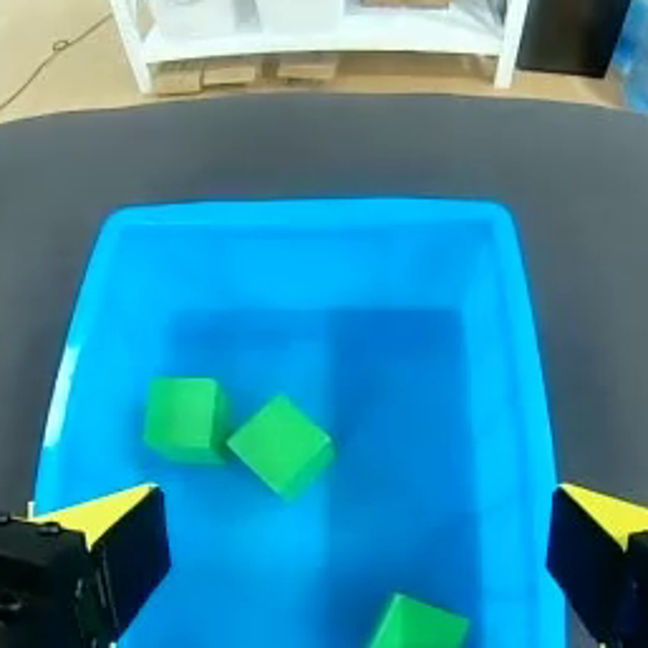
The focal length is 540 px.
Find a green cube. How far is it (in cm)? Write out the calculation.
Location: (278, 439)
Edge pixels: (257, 473), (309, 421)
Size in the image = sqrt((309 - 257)**2 + (473 - 421)**2) = 74 px
Actual size ~ 2.8 cm
Depth = focal length * actual size / size in the image = 540 * 2.8 / 74 = 20.4 cm
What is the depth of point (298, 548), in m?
0.204
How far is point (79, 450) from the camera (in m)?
0.169
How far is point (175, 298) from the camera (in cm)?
24.8
